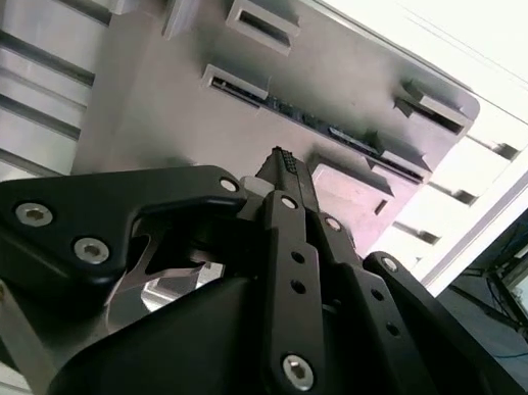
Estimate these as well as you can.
What would you say the width of the grey holder block at <249, 19> is? Answer in centimetres.
=> approximately 1.5 cm
How long is the grey holder block at <249, 19> please? Answer in centimetres.
=> approximately 3.5 cm
